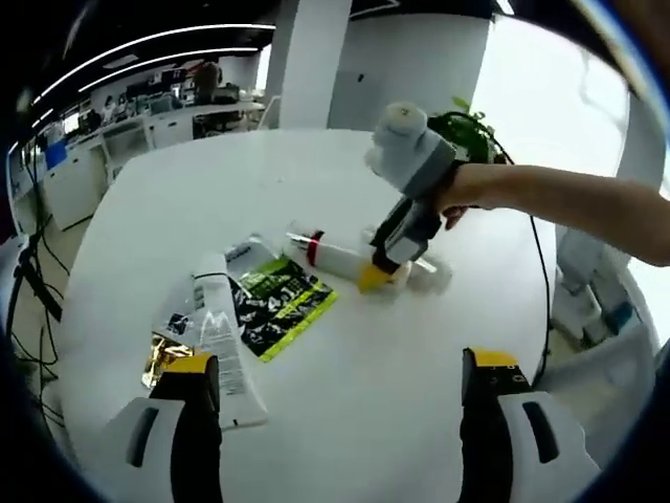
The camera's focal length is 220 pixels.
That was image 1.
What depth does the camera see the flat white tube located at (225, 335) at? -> Roughly 6.7 inches from the viewpoint.
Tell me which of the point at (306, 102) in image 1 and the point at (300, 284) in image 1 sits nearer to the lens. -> That would be the point at (300, 284) in image 1.
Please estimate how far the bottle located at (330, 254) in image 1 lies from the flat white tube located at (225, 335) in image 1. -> It comes to 6.1 inches.
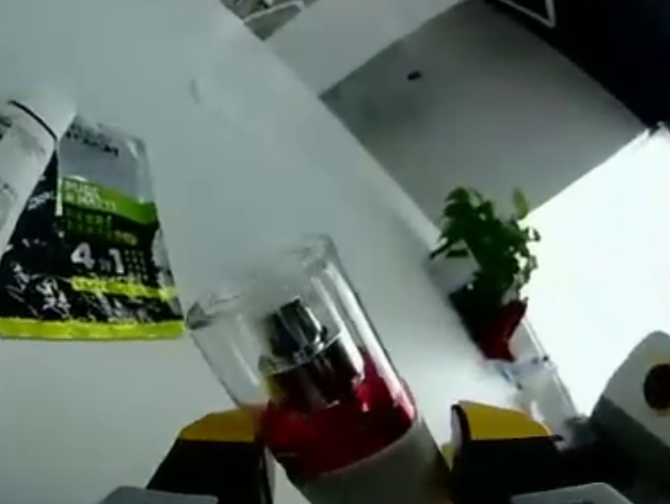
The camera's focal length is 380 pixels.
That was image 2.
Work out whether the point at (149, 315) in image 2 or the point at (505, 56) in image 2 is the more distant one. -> I'd go with the point at (505, 56) in image 2.
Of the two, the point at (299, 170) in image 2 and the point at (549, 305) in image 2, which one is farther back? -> The more distant is the point at (549, 305) in image 2.
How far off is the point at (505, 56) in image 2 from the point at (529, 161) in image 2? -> About 44.8 inches apart.
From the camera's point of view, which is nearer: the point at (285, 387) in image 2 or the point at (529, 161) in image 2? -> That's the point at (285, 387) in image 2.
